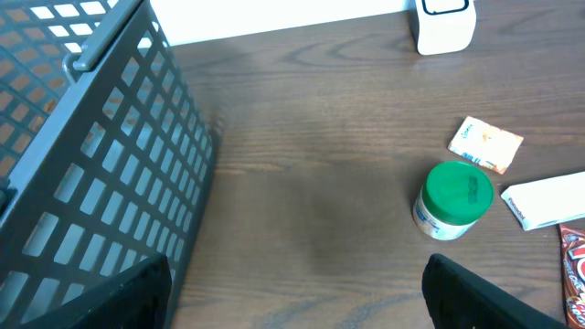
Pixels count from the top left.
- Which one are the fingertips closer to: the green-lidded jar at (x=455, y=196) or the long white package at (x=545, y=201)?
- the green-lidded jar
